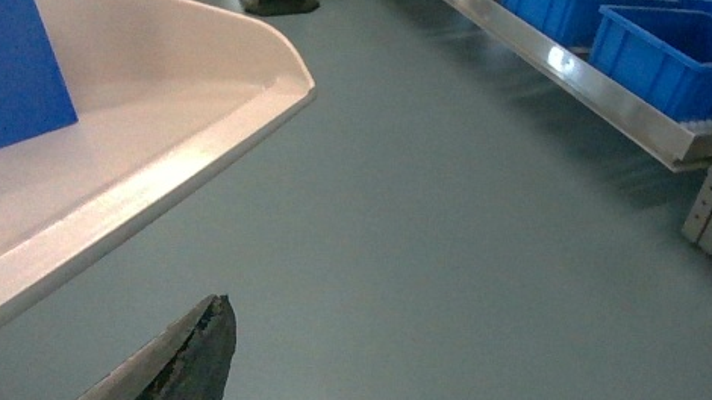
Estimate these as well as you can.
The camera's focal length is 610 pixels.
The tray at (156, 126): still ahead of the fingertips after they advance 20 cm in the direction they face?
No
Is the tray at (156, 126) located on the left relative to the gripper in this image?
Yes
